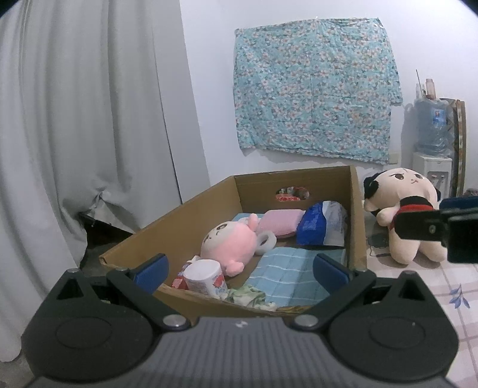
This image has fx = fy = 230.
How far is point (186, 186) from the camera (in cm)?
175.4
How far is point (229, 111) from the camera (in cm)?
181.5
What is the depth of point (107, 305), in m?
0.061
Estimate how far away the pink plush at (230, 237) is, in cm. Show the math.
Real size ~ 6.7 cm
Opposite edges: (217, 226), (252, 256)
Apparent size = sqrt((252 - 217)**2 + (256 - 226)**2) = 46 px
Depth = focal length * real size / apparent size = 230 * 6.7 / 46 = 33.5 cm
